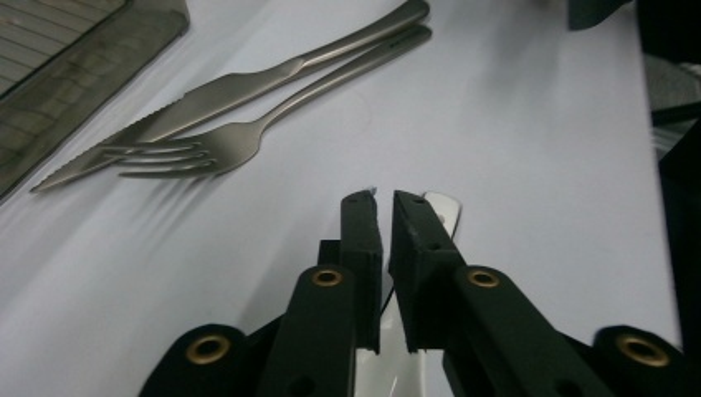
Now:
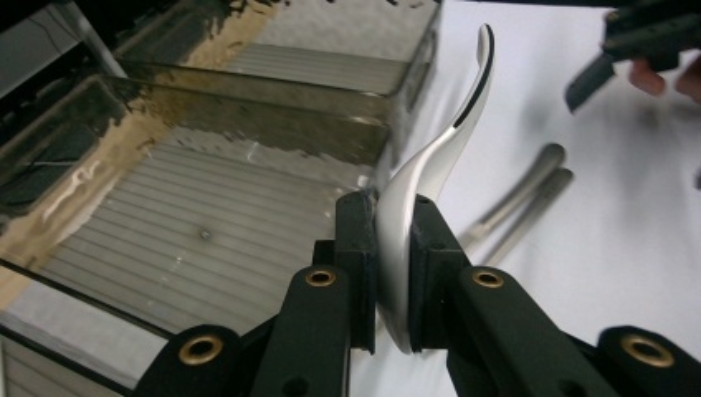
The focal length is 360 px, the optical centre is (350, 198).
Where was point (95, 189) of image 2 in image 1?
out of view
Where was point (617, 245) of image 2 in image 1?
[464, 111]
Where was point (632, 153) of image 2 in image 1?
[513, 27]
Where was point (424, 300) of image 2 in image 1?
on the gripper
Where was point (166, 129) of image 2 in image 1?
out of view
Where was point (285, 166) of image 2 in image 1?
out of view
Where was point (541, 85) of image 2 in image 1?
out of view
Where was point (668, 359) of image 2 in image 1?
on the gripper
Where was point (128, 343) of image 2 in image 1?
out of view
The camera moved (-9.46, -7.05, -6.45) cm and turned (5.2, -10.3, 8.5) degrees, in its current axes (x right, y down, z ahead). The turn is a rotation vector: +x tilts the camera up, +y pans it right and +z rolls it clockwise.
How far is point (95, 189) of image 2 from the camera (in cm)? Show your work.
In image 1: out of view, so can't triangulate
Estimated depth ≈ 31.1 cm
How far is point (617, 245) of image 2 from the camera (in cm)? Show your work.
In image 1: (464, 111)
Lens distortion: small
Without the rotation = (464, 111) rotated by (-5.2, 10.3, -8.5) degrees = (524, 118)
Disparity in y = 118 - 245 = -127 px
Pixels from centre = 118 - 198 = -80 px
Depth = (focal length × move down - pixels from centre × move ahead) / disparity = (360 × (-7.05) - (-80) × (-6.45)) / (-127) = (-2538 - 516) / (-127) = -3054 / (-127) = 24.0 cm
